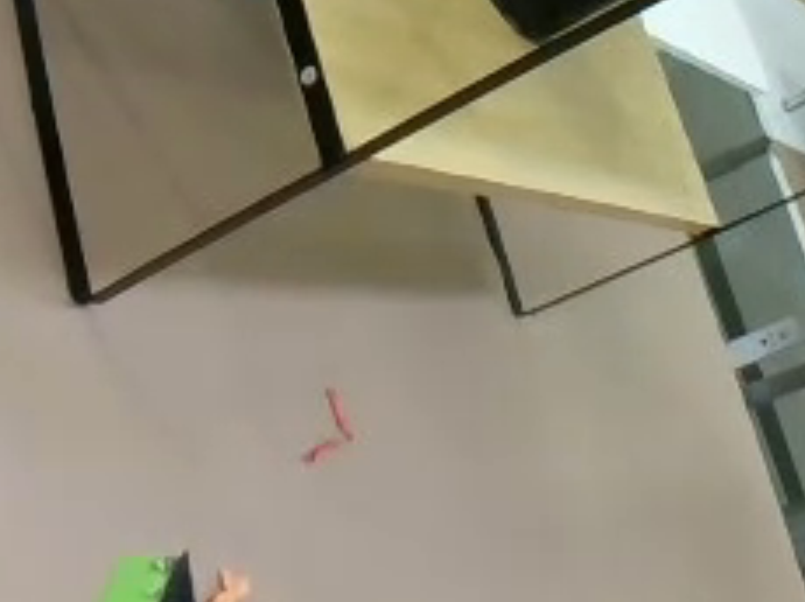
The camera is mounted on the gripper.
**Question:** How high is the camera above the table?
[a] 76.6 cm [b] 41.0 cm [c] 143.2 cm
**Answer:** [b]

